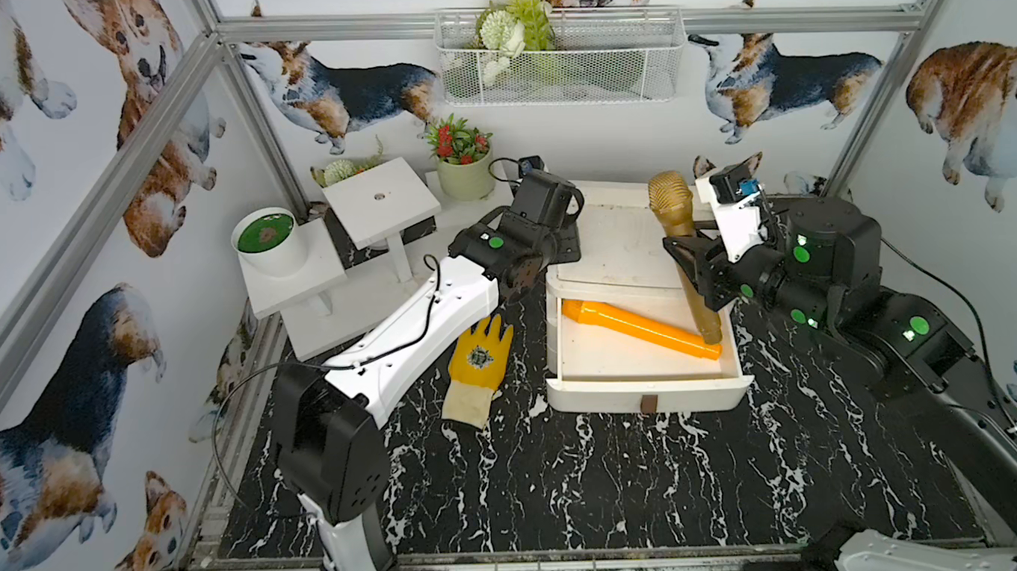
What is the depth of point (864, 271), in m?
0.454
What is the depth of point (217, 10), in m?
0.927
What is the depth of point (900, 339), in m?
0.442
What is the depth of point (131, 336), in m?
0.745
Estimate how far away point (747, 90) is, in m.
1.080
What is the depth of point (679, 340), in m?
0.793
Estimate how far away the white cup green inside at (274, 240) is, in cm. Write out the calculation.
Edges: (250, 264), (297, 217)
Physical span ≈ 9.7 cm
Apparent span = sqrt((297 - 250)^2 + (264 - 217)^2) = 66 px
Focal length ≈ 560 px
Distance = focal length * physical span / apparent span = 560 * 9.7 / 66 = 82.3 cm
